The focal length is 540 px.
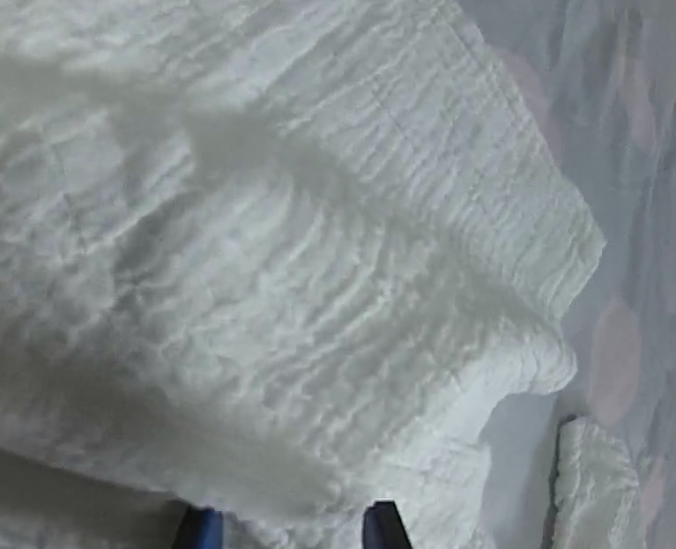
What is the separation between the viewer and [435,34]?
194mm

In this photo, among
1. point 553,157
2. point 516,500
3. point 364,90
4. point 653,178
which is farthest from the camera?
point 653,178

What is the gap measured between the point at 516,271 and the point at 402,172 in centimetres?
7.1

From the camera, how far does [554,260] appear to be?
0.762ft

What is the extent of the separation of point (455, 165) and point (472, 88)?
39 mm

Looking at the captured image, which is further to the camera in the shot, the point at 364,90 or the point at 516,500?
the point at 516,500

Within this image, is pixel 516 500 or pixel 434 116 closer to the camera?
pixel 434 116

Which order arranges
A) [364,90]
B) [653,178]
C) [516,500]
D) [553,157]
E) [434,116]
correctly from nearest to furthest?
[364,90] < [434,116] < [516,500] < [553,157] < [653,178]

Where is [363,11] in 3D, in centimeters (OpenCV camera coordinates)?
(1.0, -9.2, 17.2)

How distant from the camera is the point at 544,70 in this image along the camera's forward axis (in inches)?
9.93

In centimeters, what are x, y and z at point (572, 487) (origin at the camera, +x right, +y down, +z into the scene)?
(11.7, 9.8, 23.0)

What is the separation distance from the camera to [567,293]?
23.8 centimetres

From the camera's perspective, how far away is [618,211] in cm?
29.4

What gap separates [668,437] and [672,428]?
12 mm

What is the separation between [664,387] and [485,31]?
0.288 meters

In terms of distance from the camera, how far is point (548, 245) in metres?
0.231

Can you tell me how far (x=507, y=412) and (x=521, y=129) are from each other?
122 mm

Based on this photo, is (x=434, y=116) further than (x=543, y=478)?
No

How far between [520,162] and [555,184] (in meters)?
0.030

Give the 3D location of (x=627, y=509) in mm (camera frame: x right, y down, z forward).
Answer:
(166, 122, 249)

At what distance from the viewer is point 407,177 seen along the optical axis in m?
0.175

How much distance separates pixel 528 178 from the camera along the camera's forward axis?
0.224 meters

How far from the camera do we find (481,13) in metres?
0.224
